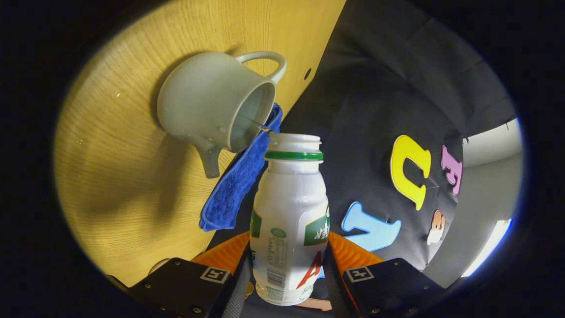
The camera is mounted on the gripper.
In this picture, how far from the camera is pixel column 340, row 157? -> 19.9 in
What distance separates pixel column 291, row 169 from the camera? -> 3.6 in
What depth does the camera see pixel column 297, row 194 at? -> 3.5 in
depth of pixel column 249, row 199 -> 18.9 in
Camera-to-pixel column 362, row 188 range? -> 18.4 in
